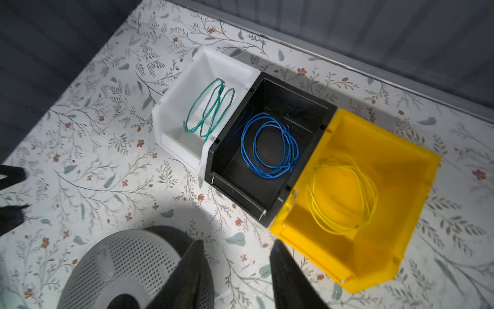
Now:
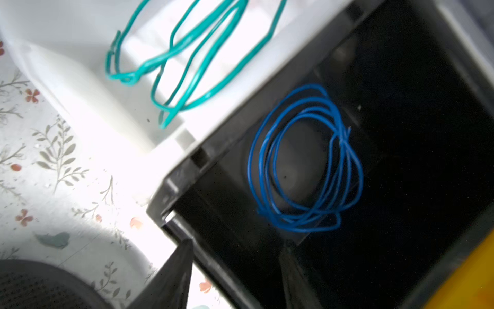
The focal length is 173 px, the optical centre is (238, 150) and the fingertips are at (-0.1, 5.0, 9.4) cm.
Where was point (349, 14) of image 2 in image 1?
[250, 90]
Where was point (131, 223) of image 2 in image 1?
[198, 197]
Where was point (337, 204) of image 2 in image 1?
[291, 160]
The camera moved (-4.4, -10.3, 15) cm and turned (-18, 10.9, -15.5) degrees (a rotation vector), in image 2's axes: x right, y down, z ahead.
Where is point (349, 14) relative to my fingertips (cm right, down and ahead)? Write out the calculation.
In image 1: (250, 90)
Lens distortion: small
With the camera's turn undone = (250, 90) rotated by (18, -10.9, 15.5) degrees = (243, 22)
Disparity in x = 243 - 349 = -106 px
Pixels from centre = 243 - 238 = 5 px
Depth = (focal length · move right - pixels from centre · move ahead) / disparity = (173 · (-4.4) - 5 · 15) / (-106) = (-761.2 - 75) / (-106) = -836.2 / (-106) = 7.9 cm
Right of the camera ≈ 5.1 cm
Down from the camera ≈ -5.8 cm
Offset = (right, down, depth) - fingertips = (5.1, -5.8, 7.9) - (-0.1, 5.0, 9.4) = (5.2, -10.8, -1.5) cm
Would closing now pinch that exact spot? no
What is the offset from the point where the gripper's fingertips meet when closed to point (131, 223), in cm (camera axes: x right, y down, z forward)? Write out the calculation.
In image 1: (198, 197)
Lens distortion: small
With the camera's turn undone = (198, 197) rotated by (18, -10.9, 15.5) degrees = (159, 126)
Disparity in y = 126 - 223 = -97 px
Pixels from centre = 126 - 150 = -24 px
Depth = (focal length · move down - pixels from centre · move ahead) / disparity = (173 · (-10.3) - (-24) · 15) / (-97) = (-1781.9 - (-360)) / (-97) = -1421.9 / (-97) = 14.7 cm
Right of the camera ≈ -9.1 cm
Down from the camera ≈ 5.7 cm
Offset = (right, down, depth) - fingertips = (-9.1, 5.7, 14.7) - (-0.1, 5.0, 9.4) = (-9.0, 0.7, 5.3) cm
Would closing now pinch that exact spot? no
